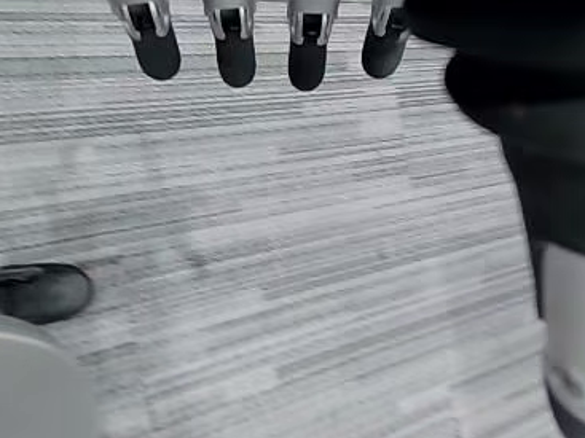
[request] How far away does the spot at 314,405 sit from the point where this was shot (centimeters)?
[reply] 72.5 cm.
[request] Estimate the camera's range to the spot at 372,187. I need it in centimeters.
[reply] 77.7 cm.
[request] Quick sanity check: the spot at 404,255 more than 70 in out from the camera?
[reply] No.
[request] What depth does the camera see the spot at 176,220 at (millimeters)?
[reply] 648 mm.
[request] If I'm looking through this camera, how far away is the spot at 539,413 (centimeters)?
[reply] 91.5 cm.
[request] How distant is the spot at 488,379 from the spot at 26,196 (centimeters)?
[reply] 76.3 cm.
